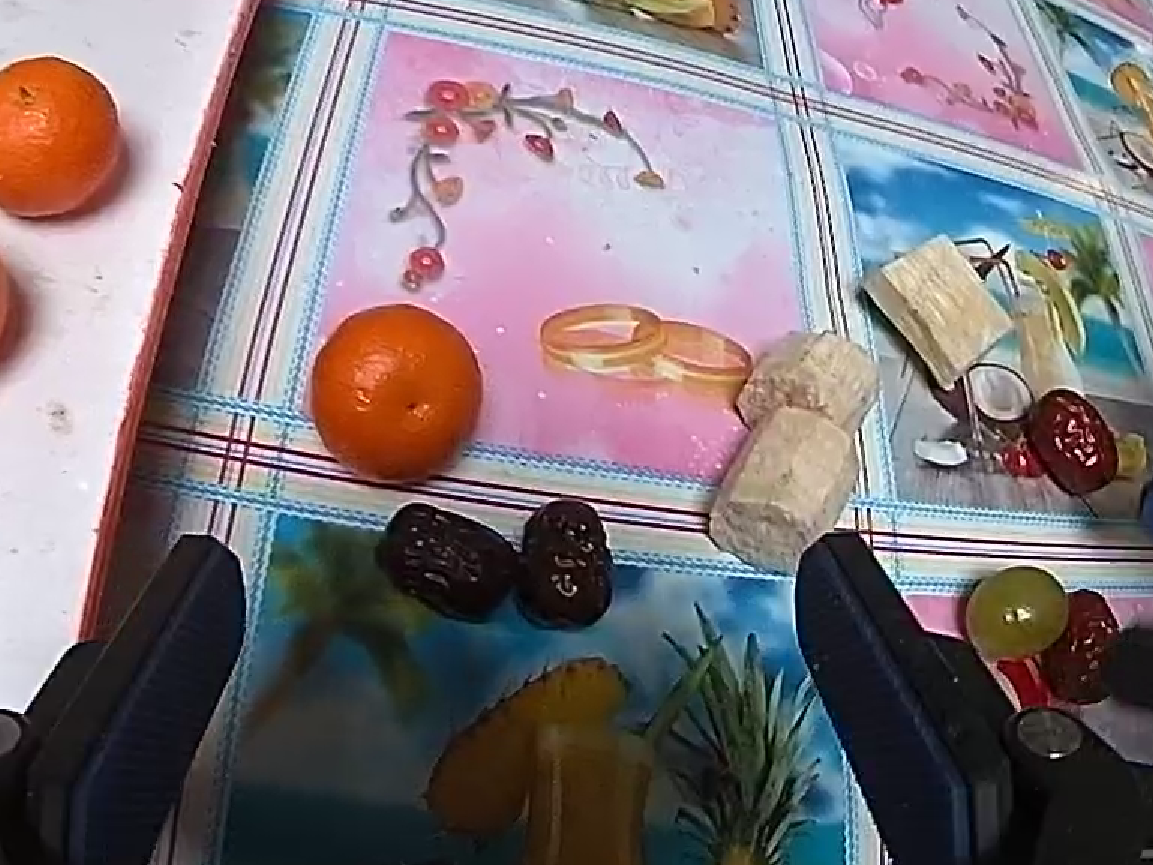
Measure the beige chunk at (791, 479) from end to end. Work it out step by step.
Real size ≈ 3.6 cm
Edge pixels: (745, 561), (827, 417)
Apparent size = √((827 − 745)² + (561 − 417)²) = 166 px
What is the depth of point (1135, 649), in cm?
13.5
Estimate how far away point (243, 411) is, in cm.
19.0
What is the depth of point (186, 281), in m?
0.20
